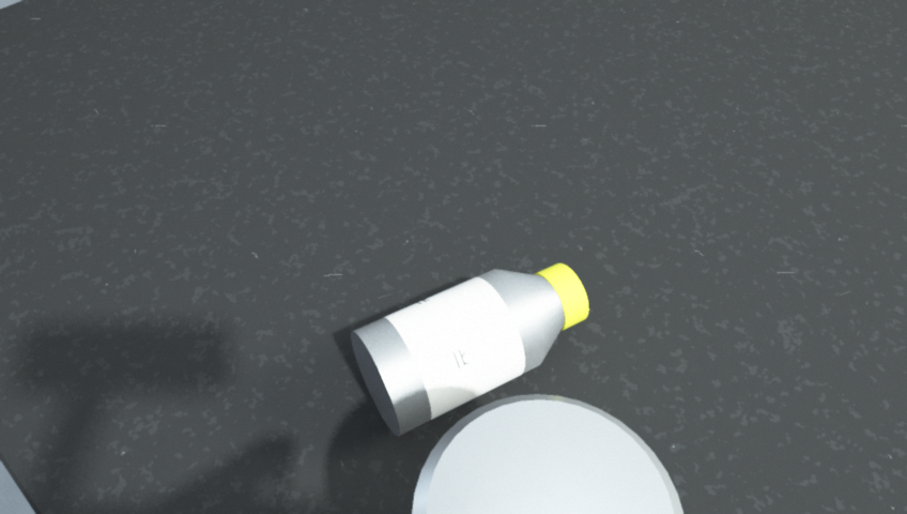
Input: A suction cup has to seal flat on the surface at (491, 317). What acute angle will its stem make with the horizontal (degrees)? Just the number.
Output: 72
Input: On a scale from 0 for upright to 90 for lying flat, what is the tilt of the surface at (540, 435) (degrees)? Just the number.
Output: 90
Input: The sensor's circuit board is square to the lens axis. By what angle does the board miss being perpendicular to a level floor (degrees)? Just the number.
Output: 50
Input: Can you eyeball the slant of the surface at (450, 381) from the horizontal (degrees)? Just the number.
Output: 60
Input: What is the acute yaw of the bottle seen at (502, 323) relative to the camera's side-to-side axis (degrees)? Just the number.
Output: 29
